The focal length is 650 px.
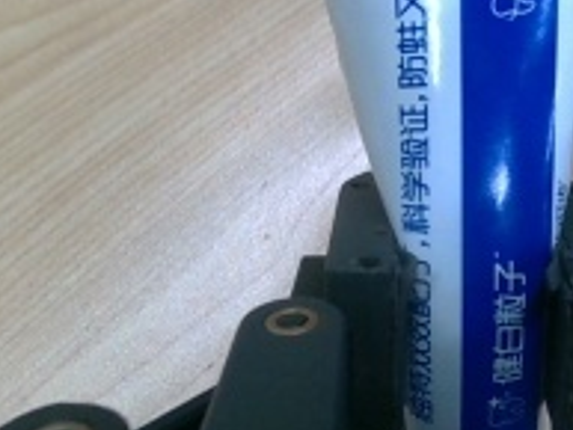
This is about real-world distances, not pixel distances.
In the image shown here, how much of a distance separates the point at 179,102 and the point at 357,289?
14.1cm

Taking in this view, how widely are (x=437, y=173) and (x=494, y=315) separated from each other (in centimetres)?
2.1

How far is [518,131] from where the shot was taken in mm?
79

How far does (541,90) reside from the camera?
77 millimetres

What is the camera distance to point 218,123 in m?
0.205

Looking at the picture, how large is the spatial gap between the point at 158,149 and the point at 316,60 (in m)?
0.055

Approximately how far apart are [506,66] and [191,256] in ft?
0.438

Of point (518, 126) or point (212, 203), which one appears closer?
point (518, 126)

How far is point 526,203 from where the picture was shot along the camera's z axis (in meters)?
0.081

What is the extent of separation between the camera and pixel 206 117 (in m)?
0.206

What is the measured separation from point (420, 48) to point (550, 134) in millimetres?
20

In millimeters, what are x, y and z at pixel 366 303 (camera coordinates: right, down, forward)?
(10, 11, 80)

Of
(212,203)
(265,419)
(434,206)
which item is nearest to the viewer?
(265,419)

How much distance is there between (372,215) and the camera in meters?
0.095

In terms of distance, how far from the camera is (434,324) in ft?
0.282

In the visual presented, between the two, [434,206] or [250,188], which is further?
[250,188]

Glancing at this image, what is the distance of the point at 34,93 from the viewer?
0.212m

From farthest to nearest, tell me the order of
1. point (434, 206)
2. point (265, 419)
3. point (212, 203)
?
point (212, 203)
point (434, 206)
point (265, 419)

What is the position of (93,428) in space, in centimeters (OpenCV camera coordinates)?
(-1.8, 2.1, 6.6)

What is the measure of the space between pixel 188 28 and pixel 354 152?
66mm

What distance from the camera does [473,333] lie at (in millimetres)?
85

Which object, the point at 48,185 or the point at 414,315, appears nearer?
the point at 414,315

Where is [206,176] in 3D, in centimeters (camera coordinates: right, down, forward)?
(-2.3, -1.1, 20.1)
